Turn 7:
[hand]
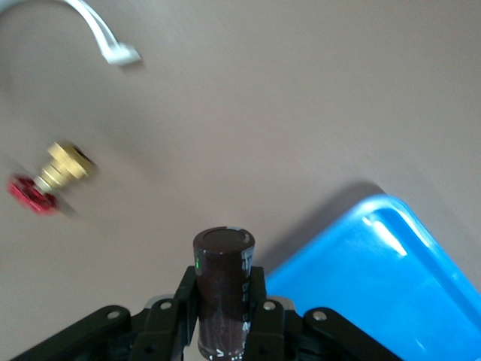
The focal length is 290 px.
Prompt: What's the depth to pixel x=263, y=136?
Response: 32.2 cm

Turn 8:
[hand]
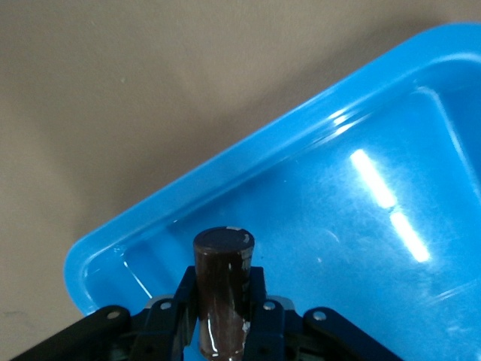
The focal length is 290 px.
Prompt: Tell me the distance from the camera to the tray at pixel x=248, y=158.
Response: 13.5 cm

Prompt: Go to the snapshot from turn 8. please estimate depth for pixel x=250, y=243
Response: 14.3 cm

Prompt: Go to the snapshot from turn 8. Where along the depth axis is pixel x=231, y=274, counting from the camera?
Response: 13.5 cm

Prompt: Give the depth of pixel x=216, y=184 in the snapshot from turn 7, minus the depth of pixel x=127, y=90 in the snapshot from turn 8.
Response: 16.8 cm

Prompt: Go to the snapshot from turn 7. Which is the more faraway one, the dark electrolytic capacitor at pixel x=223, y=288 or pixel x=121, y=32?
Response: Pixel x=121, y=32

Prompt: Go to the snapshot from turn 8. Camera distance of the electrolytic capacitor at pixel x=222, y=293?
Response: 13.5 cm

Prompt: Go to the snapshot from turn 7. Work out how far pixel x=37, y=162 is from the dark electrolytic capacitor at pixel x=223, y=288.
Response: 30.5 cm

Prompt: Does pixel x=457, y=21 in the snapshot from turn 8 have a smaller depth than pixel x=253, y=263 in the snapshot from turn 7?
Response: Yes

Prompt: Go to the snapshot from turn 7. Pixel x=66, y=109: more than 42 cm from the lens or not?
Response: No

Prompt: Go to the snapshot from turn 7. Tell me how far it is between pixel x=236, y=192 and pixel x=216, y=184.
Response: 2.5 cm

